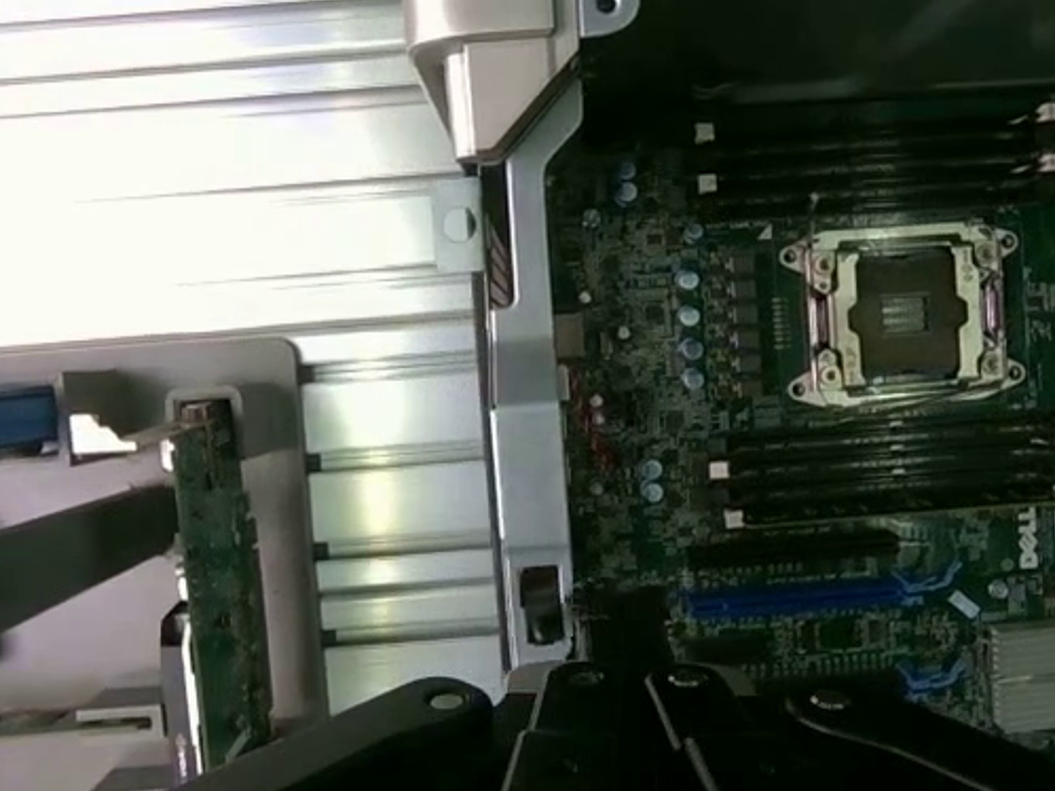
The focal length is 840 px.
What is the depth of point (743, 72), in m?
0.314
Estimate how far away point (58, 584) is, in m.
0.278
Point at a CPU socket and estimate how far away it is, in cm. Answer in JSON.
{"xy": [903, 297], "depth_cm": 34.8}
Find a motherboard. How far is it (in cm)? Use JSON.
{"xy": [895, 360], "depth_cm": 34.8}
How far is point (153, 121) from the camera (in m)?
0.363
